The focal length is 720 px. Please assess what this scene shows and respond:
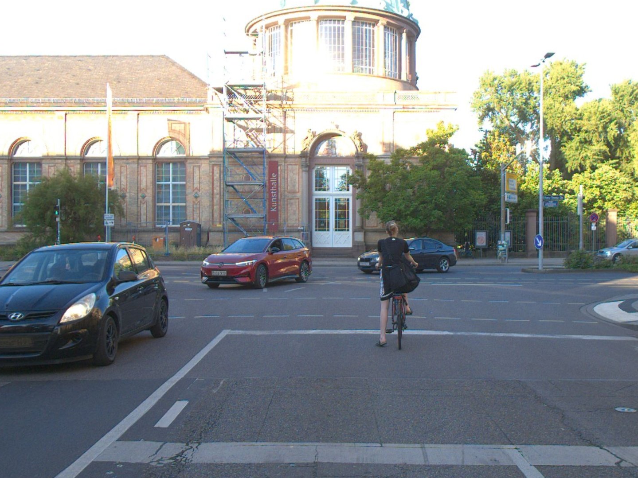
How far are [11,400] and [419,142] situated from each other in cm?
4229

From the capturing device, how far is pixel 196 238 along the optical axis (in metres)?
47.2

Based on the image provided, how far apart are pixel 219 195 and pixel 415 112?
46.2ft

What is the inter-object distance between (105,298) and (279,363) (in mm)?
2350

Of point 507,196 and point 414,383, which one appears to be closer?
point 414,383

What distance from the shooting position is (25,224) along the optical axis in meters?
43.4

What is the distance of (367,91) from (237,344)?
4117 cm

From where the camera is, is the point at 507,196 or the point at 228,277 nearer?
the point at 228,277

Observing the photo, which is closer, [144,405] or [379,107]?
[144,405]

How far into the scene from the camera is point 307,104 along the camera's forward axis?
1877 inches

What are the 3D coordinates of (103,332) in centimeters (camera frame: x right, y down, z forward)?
(-263, 108, 885)

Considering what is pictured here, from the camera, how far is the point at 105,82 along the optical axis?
52.5m

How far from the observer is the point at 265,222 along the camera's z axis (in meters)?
46.0

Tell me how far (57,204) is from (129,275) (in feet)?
120

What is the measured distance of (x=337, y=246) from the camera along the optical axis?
158ft

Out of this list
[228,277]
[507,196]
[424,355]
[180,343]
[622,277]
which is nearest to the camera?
[424,355]

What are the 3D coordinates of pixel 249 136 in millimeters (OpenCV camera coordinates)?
(-4610, -6500, 47783)

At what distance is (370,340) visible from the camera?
1073cm

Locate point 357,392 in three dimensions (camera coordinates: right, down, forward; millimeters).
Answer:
(393, 1489, 7248)

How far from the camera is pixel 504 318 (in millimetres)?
14193

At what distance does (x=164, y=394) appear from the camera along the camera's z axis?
7.08 m

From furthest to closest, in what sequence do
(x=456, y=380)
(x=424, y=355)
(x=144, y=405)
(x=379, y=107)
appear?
(x=379, y=107) > (x=424, y=355) > (x=456, y=380) > (x=144, y=405)

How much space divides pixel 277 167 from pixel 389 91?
1134 cm
